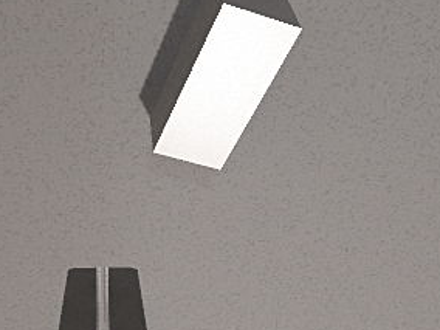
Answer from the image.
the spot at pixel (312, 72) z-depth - 26 cm.
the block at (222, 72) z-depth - 22 cm.
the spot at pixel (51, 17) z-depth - 23 cm.
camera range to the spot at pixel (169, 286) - 33 cm.
